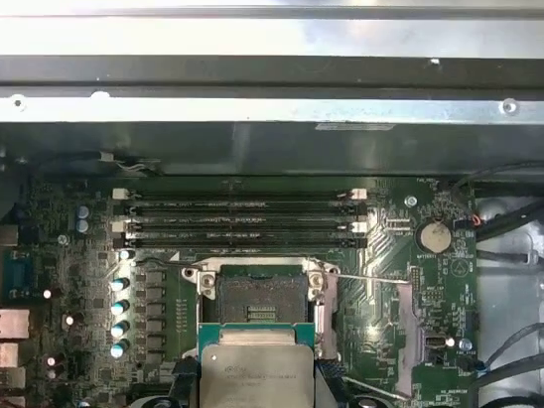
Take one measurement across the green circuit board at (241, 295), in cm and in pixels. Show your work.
Actual size ≈ 30.7 cm
Endpoints: (3, 292), (475, 298)
Size in pixels = sqrt((475 - 3)^2 + (298 - 292)^2) = 472 px
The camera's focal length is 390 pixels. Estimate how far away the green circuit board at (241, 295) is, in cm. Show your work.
Depth = focal length * actual size / size in pixels = 390 * 30.7 / 472 = 25.4 cm
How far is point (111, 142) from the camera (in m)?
0.189
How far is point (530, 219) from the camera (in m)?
0.267
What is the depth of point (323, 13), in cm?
28.6
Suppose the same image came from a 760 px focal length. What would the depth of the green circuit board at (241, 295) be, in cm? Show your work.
Depth = focal length * actual size / size in pixels = 760 * 30.7 / 472 = 49.4 cm
